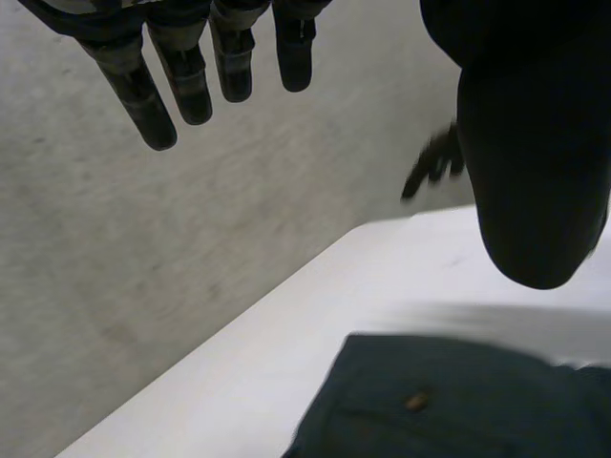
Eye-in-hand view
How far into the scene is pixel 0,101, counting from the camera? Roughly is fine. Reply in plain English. Seen from the camera, pixel 0,101 lies at a depth of 21 in.
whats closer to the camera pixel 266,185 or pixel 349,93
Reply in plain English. Between pixel 266,185 and pixel 349,93, the one that comes first in depth is pixel 266,185.
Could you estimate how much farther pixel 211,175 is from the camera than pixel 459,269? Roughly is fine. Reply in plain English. From the camera, pixel 211,175 is more distant than pixel 459,269 by 8 in.
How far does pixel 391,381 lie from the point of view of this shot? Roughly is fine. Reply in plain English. The camera is separated from pixel 391,381 by 14 in.
